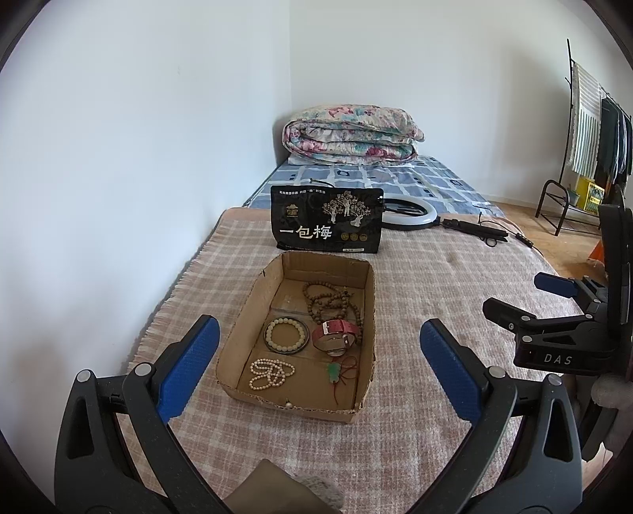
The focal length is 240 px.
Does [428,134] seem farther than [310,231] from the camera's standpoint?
Yes

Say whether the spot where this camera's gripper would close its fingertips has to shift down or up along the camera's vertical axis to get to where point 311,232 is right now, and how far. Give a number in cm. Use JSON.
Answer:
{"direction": "up", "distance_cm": 7.1}

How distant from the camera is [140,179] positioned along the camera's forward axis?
0.342 meters

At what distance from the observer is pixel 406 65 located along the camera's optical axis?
1248 mm

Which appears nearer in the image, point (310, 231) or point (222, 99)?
point (310, 231)

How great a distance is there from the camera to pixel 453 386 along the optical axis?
0.231ft

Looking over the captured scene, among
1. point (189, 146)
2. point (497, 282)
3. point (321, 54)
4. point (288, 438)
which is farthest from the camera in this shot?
point (321, 54)

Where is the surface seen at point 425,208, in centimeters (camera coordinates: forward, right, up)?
(71.2, 34.0, 13.0)

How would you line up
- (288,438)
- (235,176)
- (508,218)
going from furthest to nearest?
(508,218)
(235,176)
(288,438)

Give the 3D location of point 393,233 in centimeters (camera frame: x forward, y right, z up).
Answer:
(60.8, 19.7, 4.3)

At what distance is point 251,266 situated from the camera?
0.499 m

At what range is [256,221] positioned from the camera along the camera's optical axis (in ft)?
2.179

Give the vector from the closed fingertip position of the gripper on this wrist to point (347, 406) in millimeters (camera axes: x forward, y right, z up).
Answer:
(124, 37, -159)

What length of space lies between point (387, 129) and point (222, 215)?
905 millimetres

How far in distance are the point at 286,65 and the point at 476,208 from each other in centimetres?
139.2

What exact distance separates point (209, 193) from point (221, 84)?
1.114 ft

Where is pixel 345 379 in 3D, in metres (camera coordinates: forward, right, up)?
(0.287, 0.037, -0.171)

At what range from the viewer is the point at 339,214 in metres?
0.504

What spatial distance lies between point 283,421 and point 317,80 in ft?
5.815

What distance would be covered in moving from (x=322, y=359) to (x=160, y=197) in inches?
16.56

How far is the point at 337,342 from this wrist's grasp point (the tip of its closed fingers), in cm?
20.3

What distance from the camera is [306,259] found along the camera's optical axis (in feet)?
1.418

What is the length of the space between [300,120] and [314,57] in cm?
69.4

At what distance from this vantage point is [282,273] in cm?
44.9

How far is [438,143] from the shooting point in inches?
60.07

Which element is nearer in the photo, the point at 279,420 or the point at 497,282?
the point at 279,420

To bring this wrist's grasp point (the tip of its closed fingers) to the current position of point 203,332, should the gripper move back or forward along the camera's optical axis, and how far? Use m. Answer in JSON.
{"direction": "back", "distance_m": 0.037}
